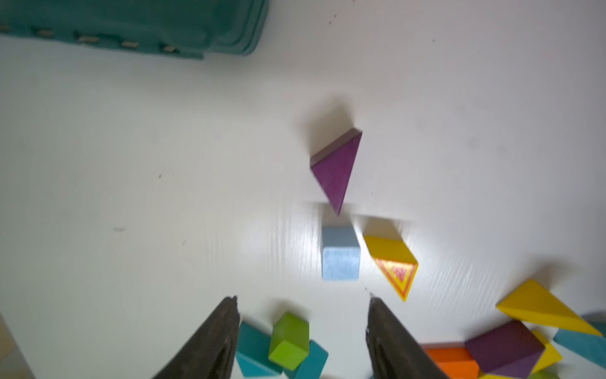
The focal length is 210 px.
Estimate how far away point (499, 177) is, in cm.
16.9
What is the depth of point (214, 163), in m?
0.173
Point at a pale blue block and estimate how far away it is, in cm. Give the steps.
Position in the image: (339, 240)
Endpoints: (322, 253), (360, 253)
Apparent size = 360 - 322 = 38 px
Actual size ≈ 2.9 cm
Depth = focal length · actual size / apparent size = 210 · 2.9 / 38 = 16.0 cm
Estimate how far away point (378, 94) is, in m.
0.152
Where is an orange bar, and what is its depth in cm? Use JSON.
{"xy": [453, 359], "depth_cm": 22.3}
